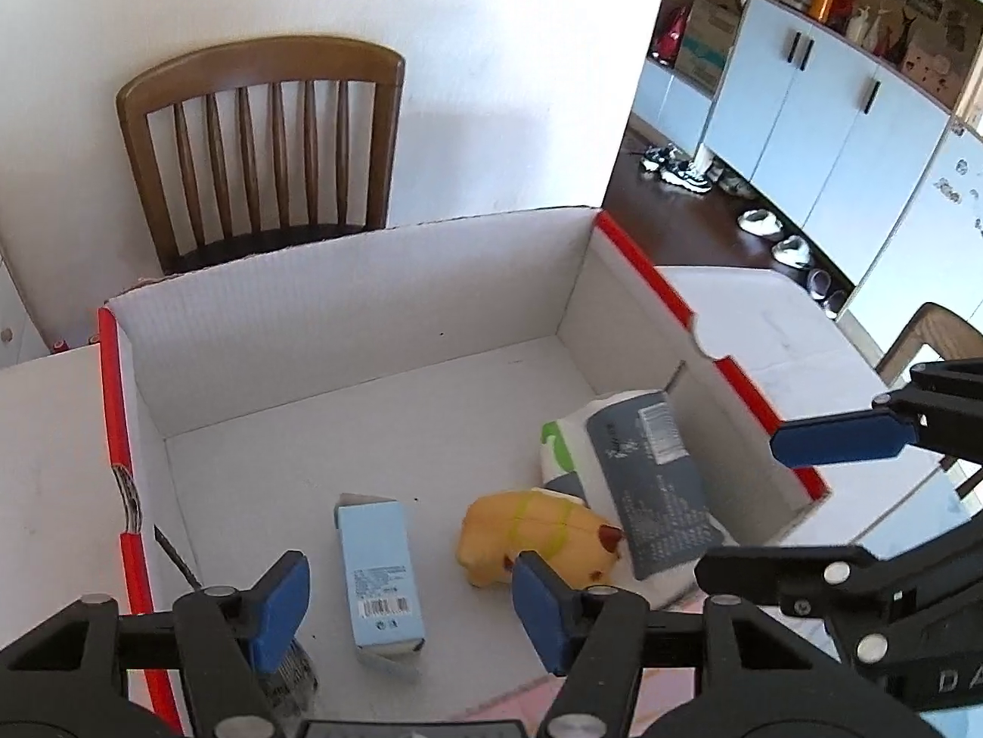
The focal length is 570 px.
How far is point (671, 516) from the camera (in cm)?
24.3
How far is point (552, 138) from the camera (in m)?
1.055
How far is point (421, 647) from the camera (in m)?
0.245
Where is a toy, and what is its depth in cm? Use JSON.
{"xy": [578, 543], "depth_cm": 24.0}
